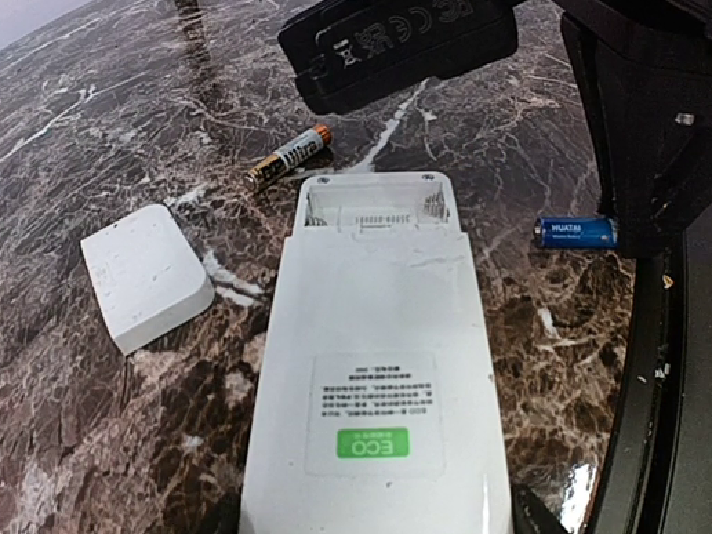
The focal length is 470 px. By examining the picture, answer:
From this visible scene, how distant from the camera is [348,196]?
15.8cm

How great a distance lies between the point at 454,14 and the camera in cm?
8.7

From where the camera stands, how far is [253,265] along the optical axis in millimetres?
156

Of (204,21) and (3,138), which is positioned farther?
(204,21)

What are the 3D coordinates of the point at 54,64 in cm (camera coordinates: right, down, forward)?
(-28.2, -18.8, 35.2)

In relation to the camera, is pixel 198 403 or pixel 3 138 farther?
pixel 3 138

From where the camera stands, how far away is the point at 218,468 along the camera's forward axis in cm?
10.9

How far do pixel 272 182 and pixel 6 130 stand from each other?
238mm

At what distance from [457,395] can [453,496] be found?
23 mm

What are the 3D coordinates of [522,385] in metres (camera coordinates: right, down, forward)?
(0.044, 0.032, 0.119)

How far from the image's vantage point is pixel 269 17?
348mm

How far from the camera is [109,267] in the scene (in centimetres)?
14.5

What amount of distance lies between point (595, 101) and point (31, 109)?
1.170 ft

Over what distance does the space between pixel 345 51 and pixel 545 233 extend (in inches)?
3.61

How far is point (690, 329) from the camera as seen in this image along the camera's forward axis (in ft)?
0.41

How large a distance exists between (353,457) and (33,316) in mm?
131

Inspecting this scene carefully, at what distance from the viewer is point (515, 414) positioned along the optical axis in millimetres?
113

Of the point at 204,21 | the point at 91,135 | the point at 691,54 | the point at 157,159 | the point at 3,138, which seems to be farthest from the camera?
the point at 204,21

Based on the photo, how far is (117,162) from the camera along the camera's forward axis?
0.691 feet

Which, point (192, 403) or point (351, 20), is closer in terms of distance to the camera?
point (351, 20)

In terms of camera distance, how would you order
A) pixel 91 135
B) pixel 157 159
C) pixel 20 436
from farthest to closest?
pixel 91 135 > pixel 157 159 > pixel 20 436

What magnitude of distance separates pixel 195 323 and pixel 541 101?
0.20 metres

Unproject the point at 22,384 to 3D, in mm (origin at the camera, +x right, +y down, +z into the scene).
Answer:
(-110, 39, 126)
